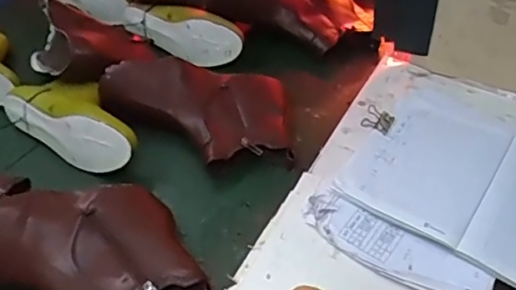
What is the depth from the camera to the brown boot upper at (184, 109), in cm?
76.3
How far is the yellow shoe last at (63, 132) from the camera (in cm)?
74.6
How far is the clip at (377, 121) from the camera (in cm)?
71.7
